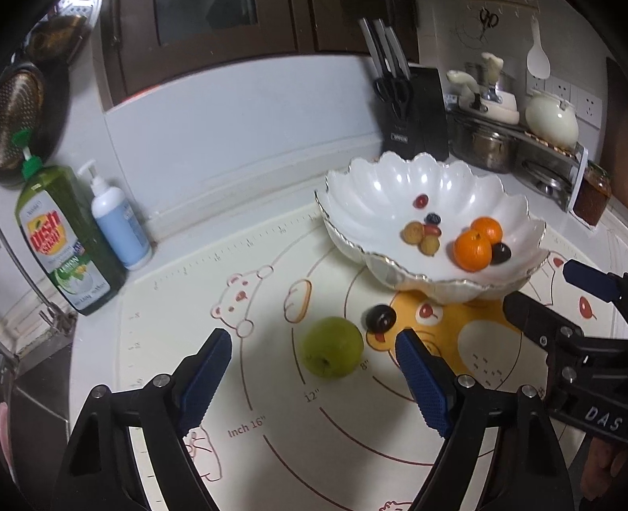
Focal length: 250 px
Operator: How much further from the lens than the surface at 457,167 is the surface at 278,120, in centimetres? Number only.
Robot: 6.1
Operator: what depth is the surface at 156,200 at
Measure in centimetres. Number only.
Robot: 34.6
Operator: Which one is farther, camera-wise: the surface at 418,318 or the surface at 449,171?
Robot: surface at 449,171
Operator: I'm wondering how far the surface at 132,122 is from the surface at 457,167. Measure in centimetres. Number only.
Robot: 51.4
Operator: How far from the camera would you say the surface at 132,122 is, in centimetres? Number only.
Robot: 25.5
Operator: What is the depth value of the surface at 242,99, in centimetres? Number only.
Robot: 33.4
